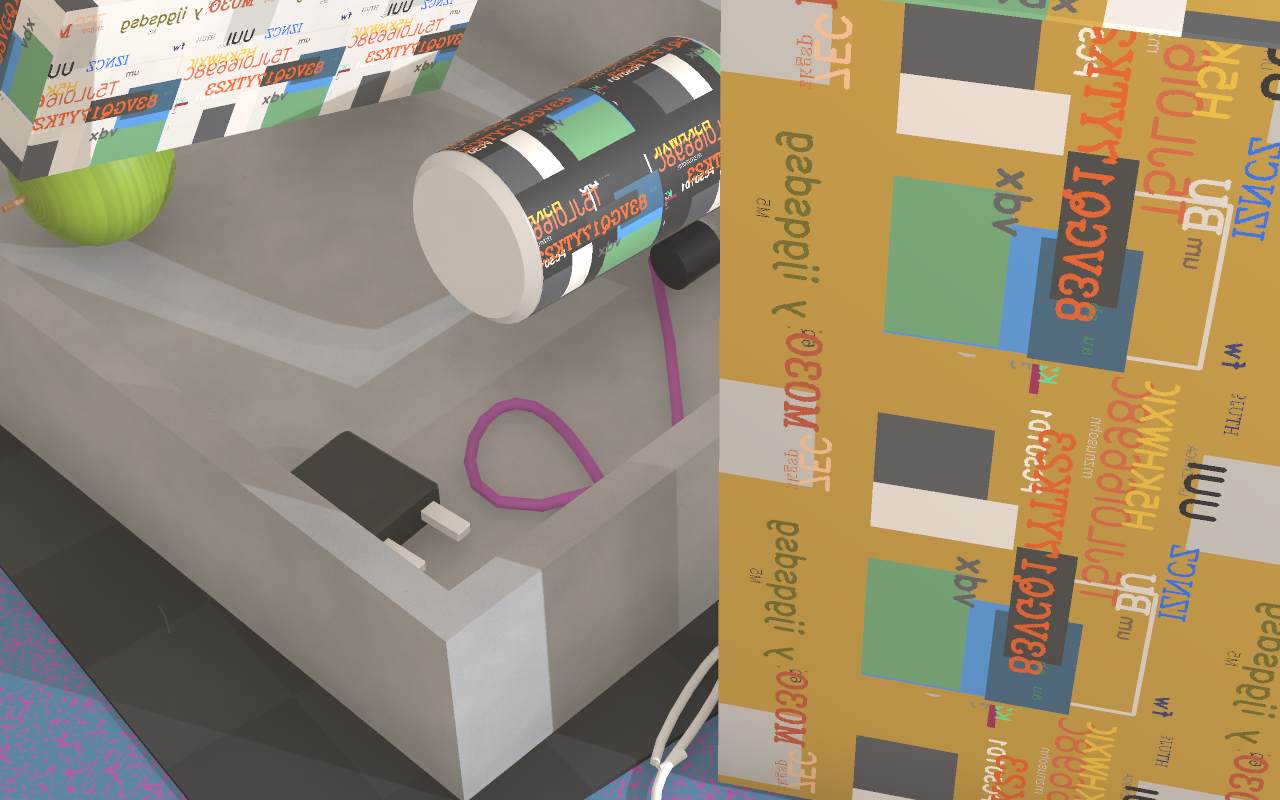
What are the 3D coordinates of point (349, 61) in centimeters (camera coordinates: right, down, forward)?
(-11.3, -13.1, 91.7)

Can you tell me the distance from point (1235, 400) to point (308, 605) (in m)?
0.30

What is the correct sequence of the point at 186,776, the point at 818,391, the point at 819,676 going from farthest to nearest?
the point at 186,776
the point at 819,676
the point at 818,391

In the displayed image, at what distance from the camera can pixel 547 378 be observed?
859mm

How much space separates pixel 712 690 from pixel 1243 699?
0.584 feet

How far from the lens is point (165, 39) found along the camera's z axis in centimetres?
82.9

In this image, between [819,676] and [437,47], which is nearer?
[819,676]

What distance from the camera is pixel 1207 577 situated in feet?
2.02

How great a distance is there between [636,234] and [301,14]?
0.15 metres

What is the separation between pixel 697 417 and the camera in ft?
2.42

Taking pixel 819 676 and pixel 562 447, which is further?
pixel 562 447

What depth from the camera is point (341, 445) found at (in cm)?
81.1

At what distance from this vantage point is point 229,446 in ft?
2.40

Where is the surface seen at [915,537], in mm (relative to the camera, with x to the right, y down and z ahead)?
(74, 37, 633)

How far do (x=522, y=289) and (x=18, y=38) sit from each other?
192 millimetres

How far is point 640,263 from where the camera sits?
90.5 cm

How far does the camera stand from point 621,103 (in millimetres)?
841
